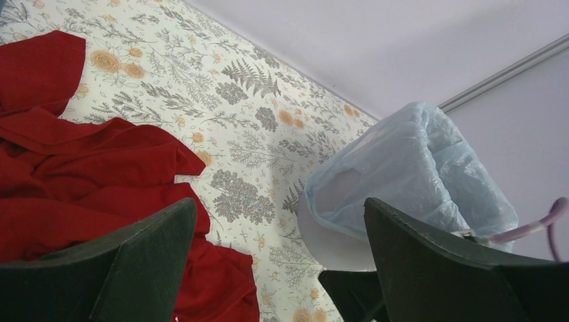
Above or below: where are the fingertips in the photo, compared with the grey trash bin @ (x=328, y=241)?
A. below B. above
B
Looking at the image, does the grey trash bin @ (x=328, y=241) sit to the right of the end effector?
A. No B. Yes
B
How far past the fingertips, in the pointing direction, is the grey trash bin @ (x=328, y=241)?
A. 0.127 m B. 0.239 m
A
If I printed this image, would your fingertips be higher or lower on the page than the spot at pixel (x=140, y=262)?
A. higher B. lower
A
